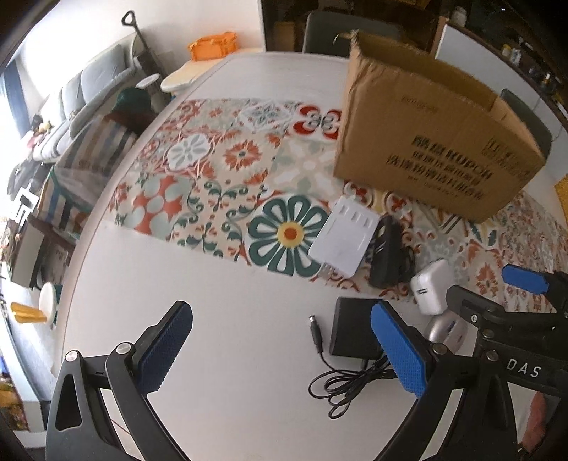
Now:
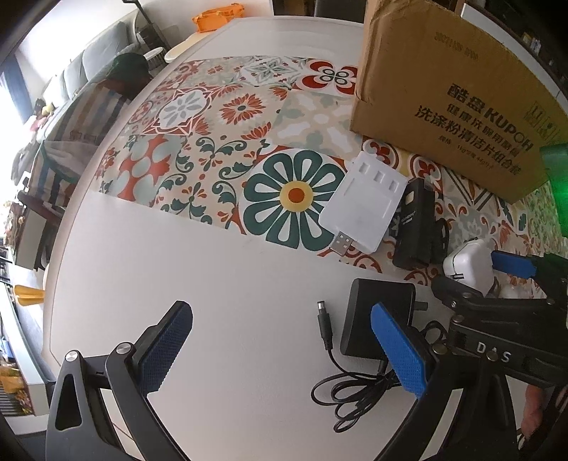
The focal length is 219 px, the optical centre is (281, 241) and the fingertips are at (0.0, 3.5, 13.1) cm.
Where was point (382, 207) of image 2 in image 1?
[358, 241]
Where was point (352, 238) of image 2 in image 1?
[334, 266]
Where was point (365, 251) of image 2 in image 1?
[345, 276]
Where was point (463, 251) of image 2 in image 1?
[426, 271]
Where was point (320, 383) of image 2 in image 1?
[314, 379]
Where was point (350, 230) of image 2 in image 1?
[333, 260]
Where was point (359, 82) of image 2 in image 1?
[339, 139]
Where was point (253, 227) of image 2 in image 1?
[257, 260]
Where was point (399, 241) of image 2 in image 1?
[373, 266]
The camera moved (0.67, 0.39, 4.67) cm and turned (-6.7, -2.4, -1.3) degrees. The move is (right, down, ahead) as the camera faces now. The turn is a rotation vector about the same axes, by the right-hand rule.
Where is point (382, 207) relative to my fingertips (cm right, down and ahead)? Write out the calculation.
Same point in image 1: (358, 241)
Lens distortion: too large to triangulate
Depth ≈ 15.0 cm
Right of the camera ≈ 7.5 cm
Down from the camera ≈ -2.5 cm
Offset = (right, down, depth) - fingertips = (7.5, -2.5, 15.0) - (0.0, 3.5, 13.1) = (7.5, -6.0, 1.9) cm
Between the fingers? no
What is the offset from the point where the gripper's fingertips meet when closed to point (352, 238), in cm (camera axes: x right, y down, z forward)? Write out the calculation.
Same point in image 1: (334, 266)
Lens distortion: small
Without the rotation = (334, 266) rotated by (6.7, 2.4, 1.3) degrees = (343, 242)
Disparity in x = 343 - 352 = -9 px, too small to triangulate
Depth ≈ 14.6 cm
Right of the camera ≈ 4.9 cm
Down from the camera ≈ -0.2 cm
Offset = (right, down, depth) - fingertips = (4.9, -0.2, 14.6) - (0.0, 3.5, 13.1) = (4.9, -3.7, 1.5) cm
Between the fingers? no
